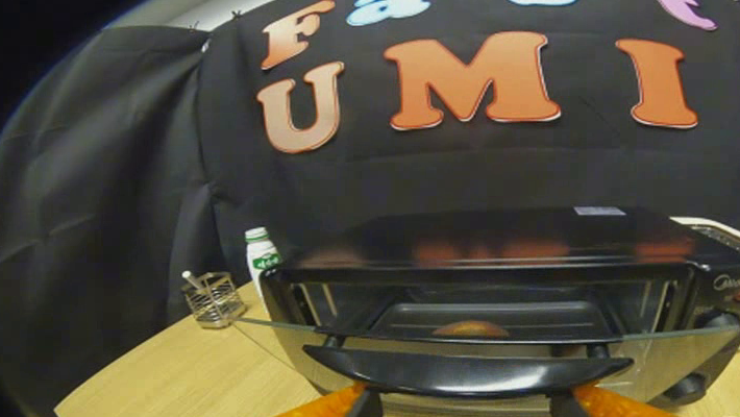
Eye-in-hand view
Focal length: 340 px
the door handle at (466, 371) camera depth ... 4.2 inches
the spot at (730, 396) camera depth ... 5.3 inches
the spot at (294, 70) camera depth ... 36.4 inches
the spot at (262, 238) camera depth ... 23.9 inches
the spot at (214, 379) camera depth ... 16.3 inches
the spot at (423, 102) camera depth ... 31.2 inches
